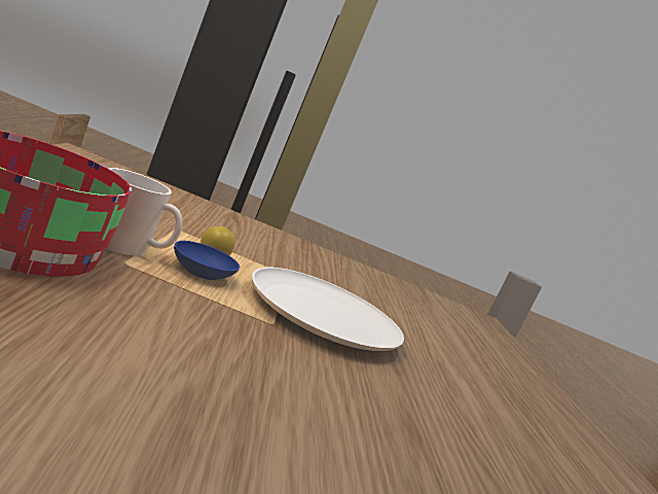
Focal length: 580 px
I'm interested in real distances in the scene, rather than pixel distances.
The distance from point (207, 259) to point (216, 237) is 4.3 centimetres.
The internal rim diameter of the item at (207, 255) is 9.8 centimetres.
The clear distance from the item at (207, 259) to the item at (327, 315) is 2.3 centimetres.
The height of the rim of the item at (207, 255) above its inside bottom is 2.2 centimetres.
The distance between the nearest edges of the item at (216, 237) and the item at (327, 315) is 5.6 centimetres.
